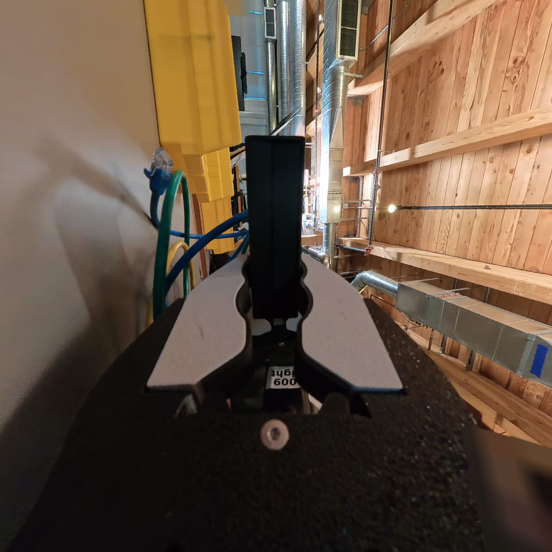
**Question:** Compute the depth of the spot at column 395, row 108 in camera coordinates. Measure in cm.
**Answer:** 336.5cm

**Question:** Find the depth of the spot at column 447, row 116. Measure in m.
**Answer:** 2.649m

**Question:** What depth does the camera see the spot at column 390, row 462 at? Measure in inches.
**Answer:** 1.8in

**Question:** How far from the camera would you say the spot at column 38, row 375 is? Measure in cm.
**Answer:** 7.3cm

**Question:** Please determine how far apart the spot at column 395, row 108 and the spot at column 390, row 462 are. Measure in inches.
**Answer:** 176.3in

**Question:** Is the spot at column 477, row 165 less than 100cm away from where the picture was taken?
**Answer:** No

